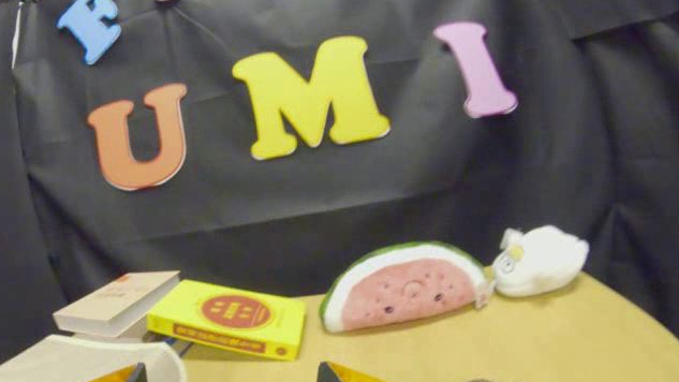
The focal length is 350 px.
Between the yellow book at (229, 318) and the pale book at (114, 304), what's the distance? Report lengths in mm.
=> Somewhere around 230 mm.
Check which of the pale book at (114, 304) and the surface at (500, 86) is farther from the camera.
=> the surface at (500, 86)
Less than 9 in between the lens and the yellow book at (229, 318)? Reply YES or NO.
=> NO
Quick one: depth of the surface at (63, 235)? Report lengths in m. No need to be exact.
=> Approximately 0.83 m.
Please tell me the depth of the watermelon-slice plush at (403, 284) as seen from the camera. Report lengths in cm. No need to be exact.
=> The watermelon-slice plush at (403, 284) sits about 55 cm away.
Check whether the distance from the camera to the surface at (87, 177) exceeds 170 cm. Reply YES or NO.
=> NO
